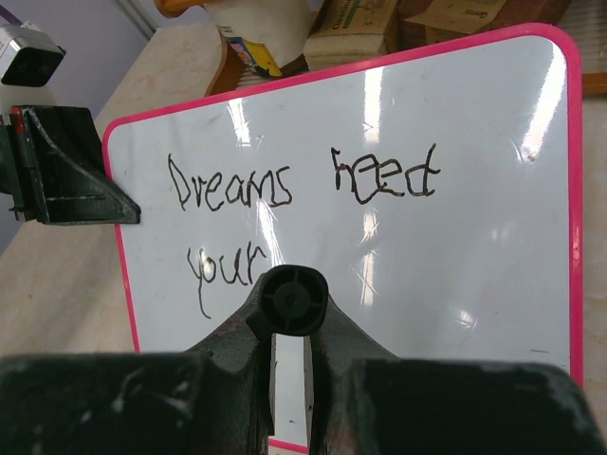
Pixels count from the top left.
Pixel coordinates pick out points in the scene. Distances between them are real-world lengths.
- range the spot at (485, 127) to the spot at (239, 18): 14.3 in
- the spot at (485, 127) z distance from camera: 8.0 in
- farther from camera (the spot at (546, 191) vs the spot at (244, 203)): the spot at (244, 203)
